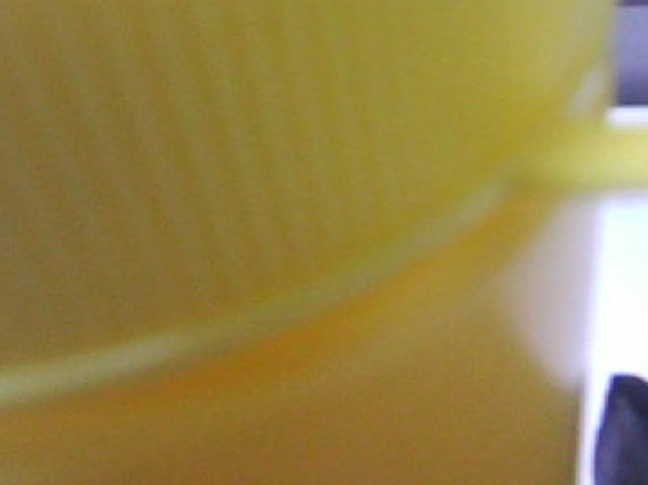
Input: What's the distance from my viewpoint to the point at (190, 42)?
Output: ~16 centimeters.
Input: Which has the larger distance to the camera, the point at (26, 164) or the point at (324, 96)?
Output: The point at (324, 96).
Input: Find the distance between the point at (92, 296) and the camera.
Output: ~17 centimeters.
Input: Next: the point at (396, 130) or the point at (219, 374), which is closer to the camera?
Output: The point at (219, 374).
